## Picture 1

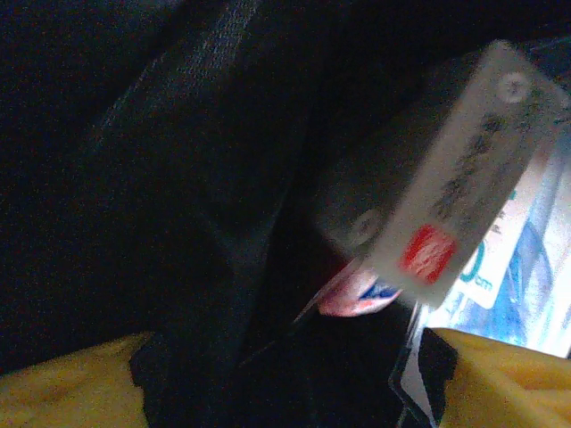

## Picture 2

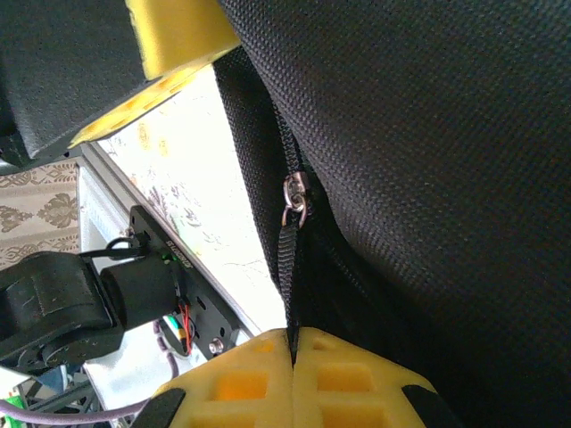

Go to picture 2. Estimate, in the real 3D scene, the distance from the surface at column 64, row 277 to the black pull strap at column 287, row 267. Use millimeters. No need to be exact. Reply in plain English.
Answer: Roughly 249 mm in a straight line.
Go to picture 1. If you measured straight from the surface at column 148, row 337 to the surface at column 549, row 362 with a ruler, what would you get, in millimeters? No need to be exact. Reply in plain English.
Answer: Around 89 mm, point to point.
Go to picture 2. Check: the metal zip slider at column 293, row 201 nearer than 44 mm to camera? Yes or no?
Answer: no
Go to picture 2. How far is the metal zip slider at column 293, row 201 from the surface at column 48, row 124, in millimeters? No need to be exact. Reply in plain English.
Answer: Straight line: 63 mm.
